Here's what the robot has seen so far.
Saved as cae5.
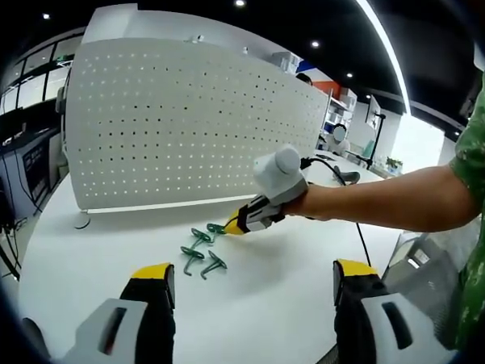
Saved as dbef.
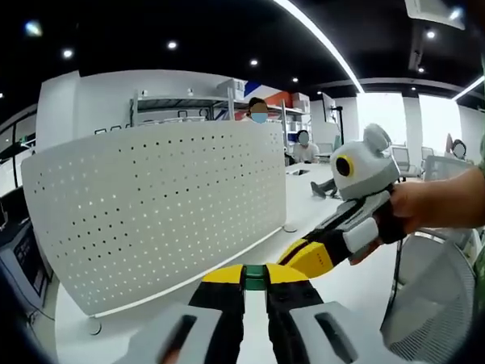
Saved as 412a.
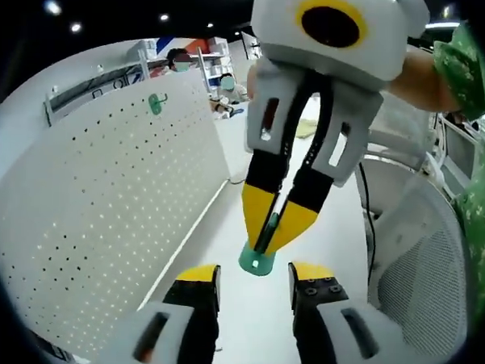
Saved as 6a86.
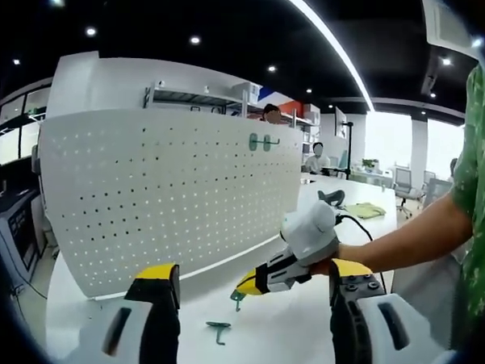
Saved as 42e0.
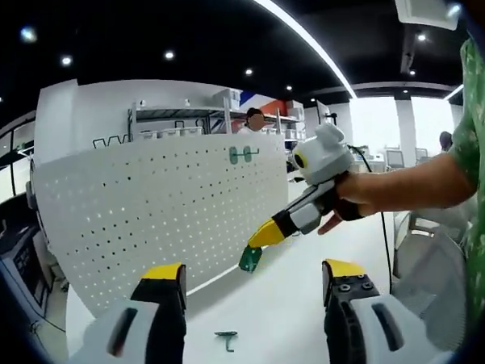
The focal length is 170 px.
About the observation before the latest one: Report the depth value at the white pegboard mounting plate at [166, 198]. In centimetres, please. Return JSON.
{"answer_cm": 30.4}
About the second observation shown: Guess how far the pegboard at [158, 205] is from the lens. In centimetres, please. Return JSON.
{"answer_cm": 30.9}
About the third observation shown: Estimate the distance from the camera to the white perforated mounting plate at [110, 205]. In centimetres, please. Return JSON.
{"answer_cm": 22.3}
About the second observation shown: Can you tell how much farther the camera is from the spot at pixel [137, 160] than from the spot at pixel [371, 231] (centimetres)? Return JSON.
{"answer_cm": 16.2}
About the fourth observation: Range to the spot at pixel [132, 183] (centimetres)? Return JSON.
{"answer_cm": 25.6}
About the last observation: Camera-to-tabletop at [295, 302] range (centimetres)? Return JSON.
{"answer_cm": 29.5}
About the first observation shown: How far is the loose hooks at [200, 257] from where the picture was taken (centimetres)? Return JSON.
{"answer_cm": 26.7}
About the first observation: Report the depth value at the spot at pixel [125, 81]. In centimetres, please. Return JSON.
{"answer_cm": 22.0}
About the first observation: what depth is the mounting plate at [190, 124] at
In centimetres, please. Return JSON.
{"answer_cm": 33.1}
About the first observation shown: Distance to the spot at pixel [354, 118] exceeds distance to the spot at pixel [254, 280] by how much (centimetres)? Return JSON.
{"answer_cm": 404.0}
